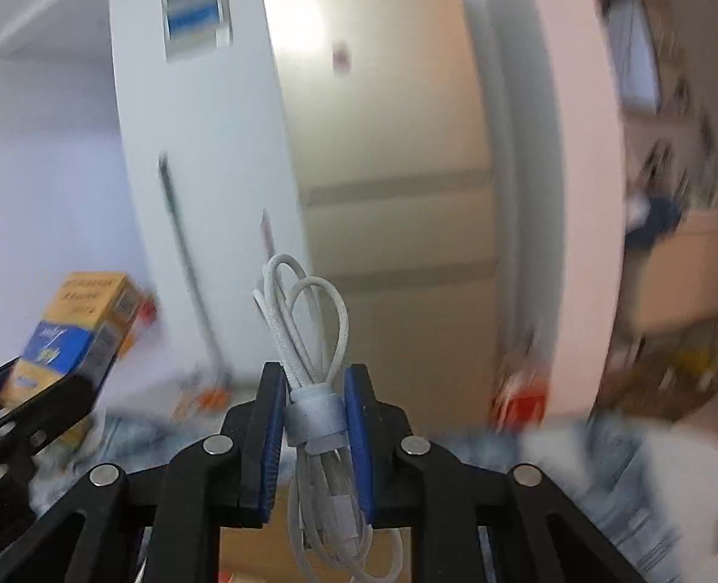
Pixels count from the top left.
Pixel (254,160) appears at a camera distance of 4.7 ft.
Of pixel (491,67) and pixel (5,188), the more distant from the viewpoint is pixel (5,188).
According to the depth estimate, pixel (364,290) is 3.5 ft from the camera.
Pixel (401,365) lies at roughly 3.7 ft from the camera.
